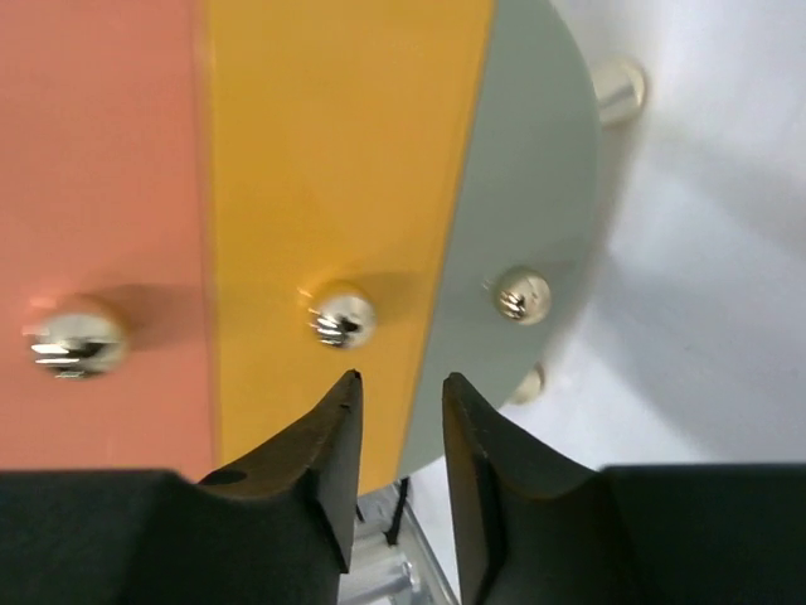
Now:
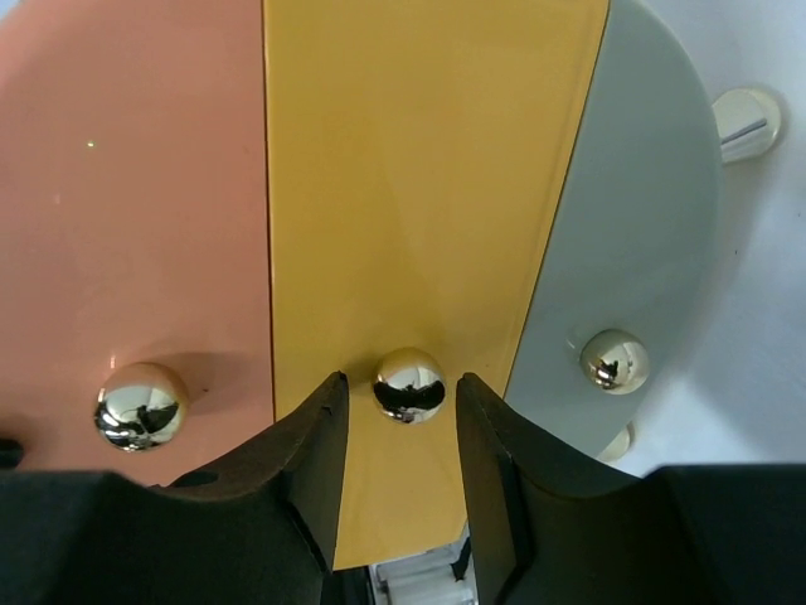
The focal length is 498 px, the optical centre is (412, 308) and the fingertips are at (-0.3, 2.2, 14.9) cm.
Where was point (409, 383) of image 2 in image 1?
[341, 310]
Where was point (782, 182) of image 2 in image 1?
[647, 139]
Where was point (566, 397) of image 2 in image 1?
[483, 328]
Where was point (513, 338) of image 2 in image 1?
[434, 277]
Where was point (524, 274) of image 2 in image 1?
[438, 226]
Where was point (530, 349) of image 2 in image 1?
[450, 288]
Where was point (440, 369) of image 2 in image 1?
[369, 300]
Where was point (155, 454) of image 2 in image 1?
[99, 383]
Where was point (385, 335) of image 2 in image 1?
[315, 270]
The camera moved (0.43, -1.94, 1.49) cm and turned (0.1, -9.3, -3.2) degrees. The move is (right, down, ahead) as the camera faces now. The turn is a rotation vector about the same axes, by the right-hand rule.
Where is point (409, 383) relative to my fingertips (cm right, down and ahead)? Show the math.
Same point in image 1: (341, 310)
Lens distortion: small
Corrected for the turn = (341, 310) rotated by (-0.1, 9.3, 3.2) degrees = (422, 309)
Disparity in y = 309 - 383 = -74 px
Pixels from centre = 309 - 308 = 1 px
Depth = (focal length × move down - pixels from centre × move ahead) / disparity = (498 × (-1.94) - 1 × 1.49) / (-74) = (-966.12 - 1.49) / (-74) = -967.61 / (-74) = 13.1 cm
Right of the camera = (x - centre x) × depth / focal length = (409 - 412) × 13.1 / 498 = -0.1 cm
Down from the camera = (y - centre y) × depth / focal length = (383 - 308) × 13.1 / 498 = 2.0 cm
Offset = (right, down, depth) - fingertips = (-0.1, 2.0, 13.1) - (-0.3, 2.2, 14.9) = (0.2, -0.2, -1.8) cm
Is that point where the fingertips would close? maybe
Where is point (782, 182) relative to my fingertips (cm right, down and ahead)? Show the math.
Same point in image 1: (647, 139)
Lens distortion: small
Corrected for the turn = (647, 139) rotated by (-0.1, 9.3, 3.2) degrees = (765, 140)
Disparity in y = 140 - 182 = -42 px
Pixels from centre = 140 - 308 = -168 px
Depth = (focal length × move down - pixels from centre × move ahead) / disparity = (498 × (-1.94) - (-168) × 1.49) / (-42) = (-966.12 - (-250.32)) / (-42) = -715.8 / (-42) = 17.0 cm
Right of the camera ≈ 12.9 cm
Down from the camera ≈ -4.4 cm
Offset = (right, down, depth) - fingertips = (12.9, -4.4, 17.0) - (-0.3, 2.2, 14.9) = (13.2, -6.6, 2.1) cm
Is that point where the fingertips would close? no
